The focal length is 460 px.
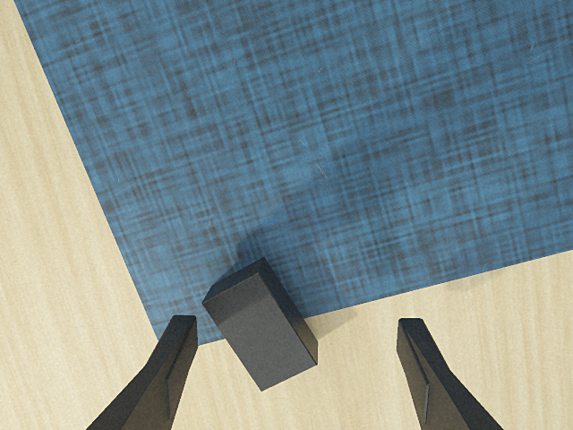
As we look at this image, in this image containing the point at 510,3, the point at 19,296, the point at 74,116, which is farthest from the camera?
the point at 19,296

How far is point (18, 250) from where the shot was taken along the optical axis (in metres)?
0.204

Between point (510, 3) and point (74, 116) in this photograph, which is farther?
point (74, 116)

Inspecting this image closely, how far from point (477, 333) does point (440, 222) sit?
0.175 feet

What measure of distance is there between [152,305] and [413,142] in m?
0.132

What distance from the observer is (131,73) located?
0.590 ft

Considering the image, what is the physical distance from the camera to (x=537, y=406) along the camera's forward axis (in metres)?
0.204

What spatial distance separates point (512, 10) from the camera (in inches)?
6.45

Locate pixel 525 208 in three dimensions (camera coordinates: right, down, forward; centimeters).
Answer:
(9.5, -0.3, 18.1)

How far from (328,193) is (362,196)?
0.014 metres

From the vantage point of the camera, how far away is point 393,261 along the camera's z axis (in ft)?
0.627

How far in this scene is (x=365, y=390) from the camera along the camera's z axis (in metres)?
0.208

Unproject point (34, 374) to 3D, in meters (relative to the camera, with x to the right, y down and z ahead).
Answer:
(-0.121, 0.077, 0.220)

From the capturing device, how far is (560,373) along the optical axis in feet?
0.652

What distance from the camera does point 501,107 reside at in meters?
0.172

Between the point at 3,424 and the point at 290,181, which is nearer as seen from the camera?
the point at 290,181

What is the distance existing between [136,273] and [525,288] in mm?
166
